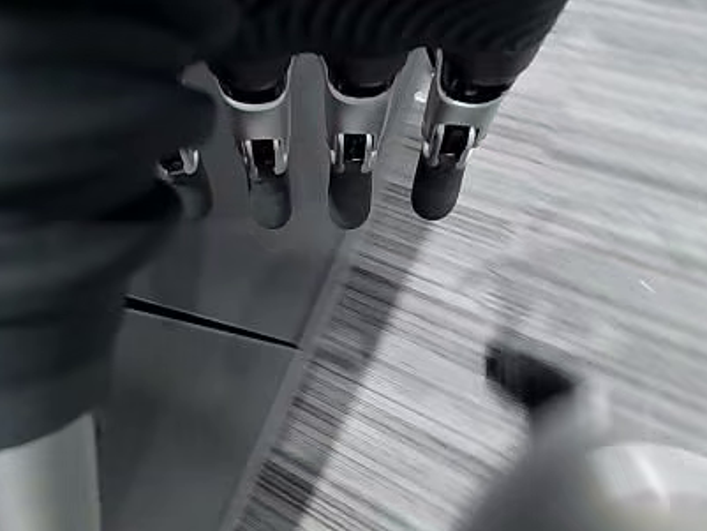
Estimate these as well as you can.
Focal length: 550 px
What's the z-distance of point (582, 376) from the camera?
23.8 inches
What's the z-distance of point (690, 299) from the camera?
23.5 inches
What's the z-distance of point (270, 177) from the camera?
6.5 inches
What's the z-distance of point (409, 427) from the camera?
25.3 inches
What's the z-distance of point (367, 321) from the camera?
27.1 inches
What's the z-distance of point (372, 249) from the camera?
27.9 inches
